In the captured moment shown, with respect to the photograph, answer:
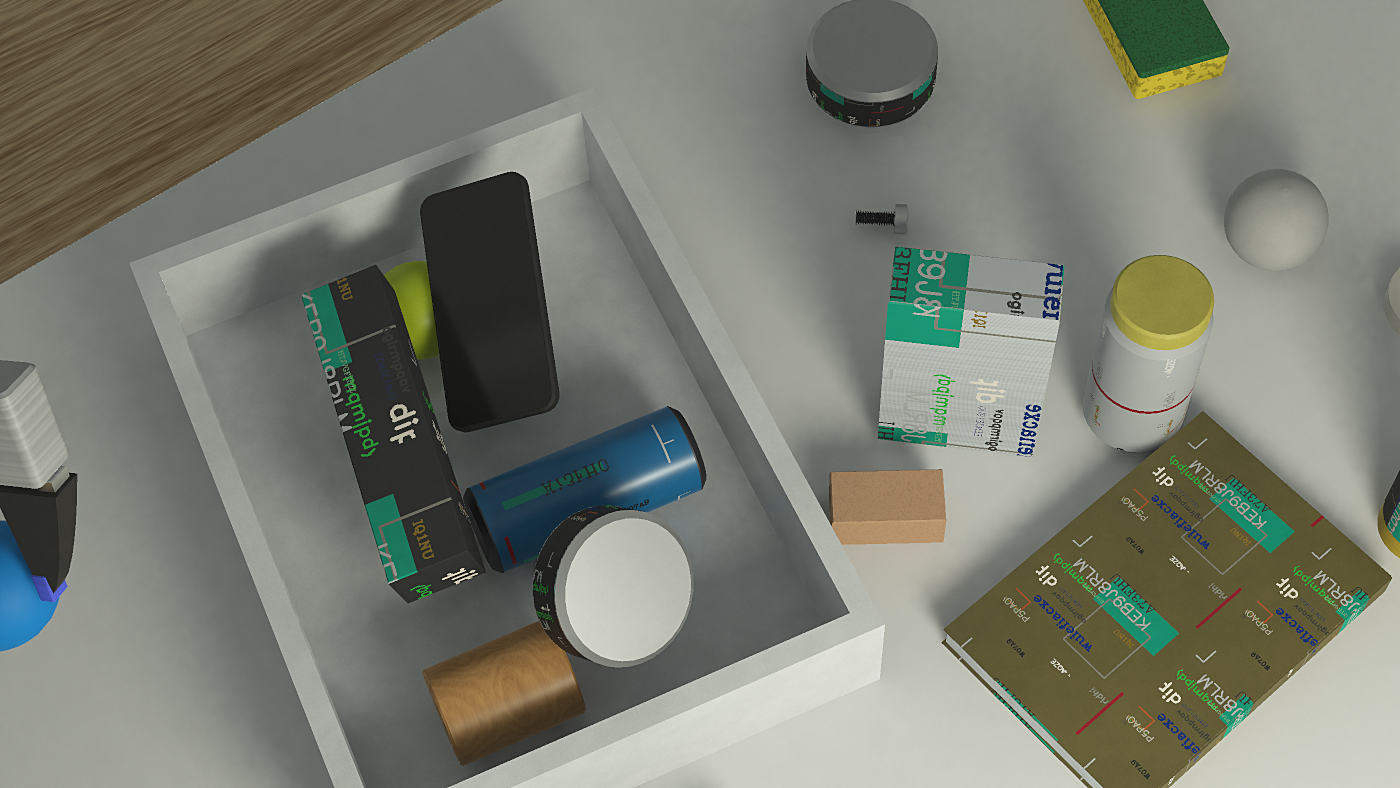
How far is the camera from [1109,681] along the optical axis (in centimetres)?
125.6

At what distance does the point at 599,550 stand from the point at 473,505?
4.37 inches

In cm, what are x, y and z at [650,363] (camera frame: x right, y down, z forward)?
(-3.0, -1.9, 138.7)

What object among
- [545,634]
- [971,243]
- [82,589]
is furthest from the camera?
[971,243]

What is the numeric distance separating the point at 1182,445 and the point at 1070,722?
0.189m

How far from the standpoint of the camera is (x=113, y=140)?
7.600 ft

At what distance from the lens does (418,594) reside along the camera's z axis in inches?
49.79

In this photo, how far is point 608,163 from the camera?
1375mm

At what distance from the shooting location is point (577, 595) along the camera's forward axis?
120.0cm

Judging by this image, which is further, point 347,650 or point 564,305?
point 564,305

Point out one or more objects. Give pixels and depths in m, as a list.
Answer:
- cylinder (503, 692): 1.223 m
- can (871, 62): 1.456 m

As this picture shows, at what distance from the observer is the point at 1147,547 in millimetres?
1296

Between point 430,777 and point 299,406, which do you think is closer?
point 430,777

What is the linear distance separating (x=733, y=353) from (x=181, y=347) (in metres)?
0.321

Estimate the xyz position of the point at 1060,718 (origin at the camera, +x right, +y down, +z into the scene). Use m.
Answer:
(0.198, 0.178, 1.246)

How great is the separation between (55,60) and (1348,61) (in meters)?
1.415

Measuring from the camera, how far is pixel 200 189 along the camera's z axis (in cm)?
146.6

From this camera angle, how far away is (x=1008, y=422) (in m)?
1.317
